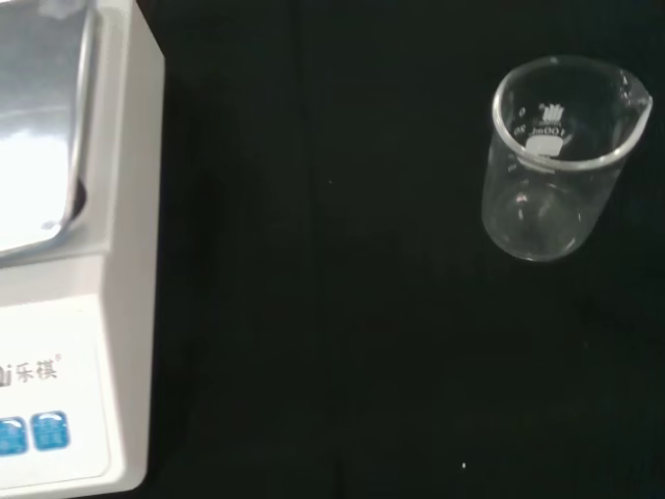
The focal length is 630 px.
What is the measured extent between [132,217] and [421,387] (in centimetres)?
14.3

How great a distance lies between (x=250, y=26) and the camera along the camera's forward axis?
1.248 ft

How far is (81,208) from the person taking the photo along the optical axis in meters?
0.24

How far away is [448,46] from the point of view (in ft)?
1.17

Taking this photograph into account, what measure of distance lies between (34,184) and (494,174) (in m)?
0.18

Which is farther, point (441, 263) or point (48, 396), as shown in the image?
point (441, 263)

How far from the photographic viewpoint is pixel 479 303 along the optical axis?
28.0 centimetres

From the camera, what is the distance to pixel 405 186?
0.31 m

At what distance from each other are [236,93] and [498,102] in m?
0.17

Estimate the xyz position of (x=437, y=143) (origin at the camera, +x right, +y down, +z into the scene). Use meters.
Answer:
(0.052, -0.054, 0.324)

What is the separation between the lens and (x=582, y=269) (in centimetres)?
28.2

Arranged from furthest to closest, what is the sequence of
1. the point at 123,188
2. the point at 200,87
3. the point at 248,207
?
the point at 200,87
the point at 248,207
the point at 123,188

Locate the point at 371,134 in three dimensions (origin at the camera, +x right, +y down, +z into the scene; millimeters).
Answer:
(19, -61, 332)

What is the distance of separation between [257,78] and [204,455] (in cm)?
20.7

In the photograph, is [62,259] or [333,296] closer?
[62,259]

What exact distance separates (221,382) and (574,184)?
16.3 cm

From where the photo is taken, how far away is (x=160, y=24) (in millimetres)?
387

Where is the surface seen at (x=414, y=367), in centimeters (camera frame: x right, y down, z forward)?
(3.3, 5.0, 26.8)

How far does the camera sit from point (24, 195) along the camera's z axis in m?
0.24

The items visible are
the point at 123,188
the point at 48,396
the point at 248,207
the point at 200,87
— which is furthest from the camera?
the point at 200,87

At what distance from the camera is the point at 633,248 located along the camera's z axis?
0.935 feet

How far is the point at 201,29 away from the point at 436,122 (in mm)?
157
